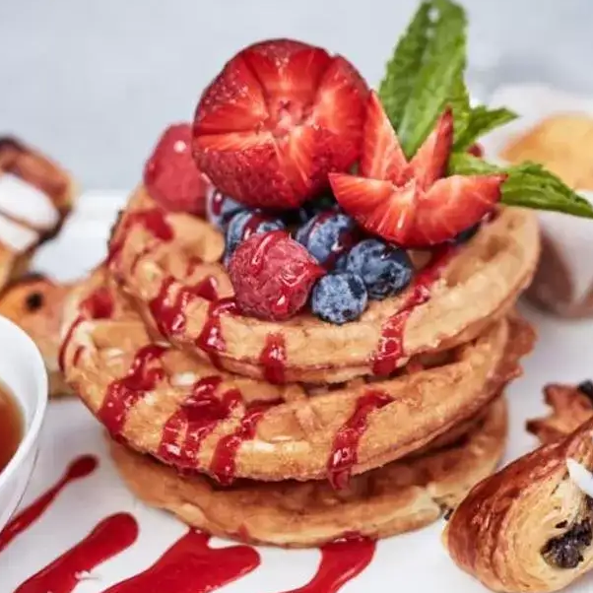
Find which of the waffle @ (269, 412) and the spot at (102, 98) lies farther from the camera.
The spot at (102, 98)
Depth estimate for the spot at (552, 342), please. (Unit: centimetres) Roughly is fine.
75 centimeters
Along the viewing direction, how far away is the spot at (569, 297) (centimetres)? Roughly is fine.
75 centimeters
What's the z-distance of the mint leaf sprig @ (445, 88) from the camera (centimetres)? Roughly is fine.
69 centimeters
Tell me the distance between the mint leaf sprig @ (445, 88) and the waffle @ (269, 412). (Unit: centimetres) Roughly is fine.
9 centimeters
